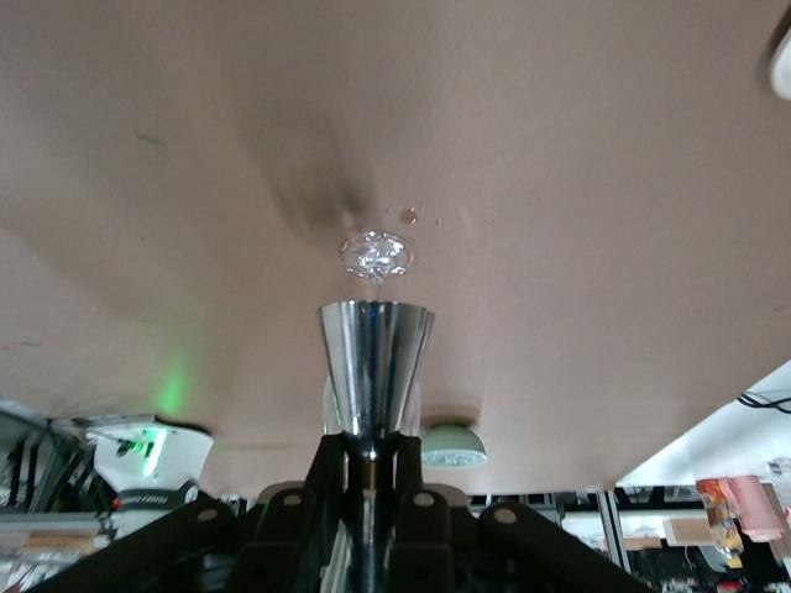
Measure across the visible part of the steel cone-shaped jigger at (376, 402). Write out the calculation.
Physical size ≈ 5.0 cm
Edges: (376, 302), (376, 460)
Size in the image = 460 − 302 = 158 px
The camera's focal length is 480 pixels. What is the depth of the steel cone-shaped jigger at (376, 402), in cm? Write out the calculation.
Depth = focal length × physical size ÷ size in the image = 480 × 5.0 ÷ 158 = 15.2 cm
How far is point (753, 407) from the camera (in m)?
0.821
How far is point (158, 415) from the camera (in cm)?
83.6
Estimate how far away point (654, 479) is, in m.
1.349
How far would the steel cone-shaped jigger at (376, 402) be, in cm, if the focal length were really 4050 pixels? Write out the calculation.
Depth = focal length × physical size ÷ size in the image = 4050 × 5.0 ÷ 158 = 128.2 cm
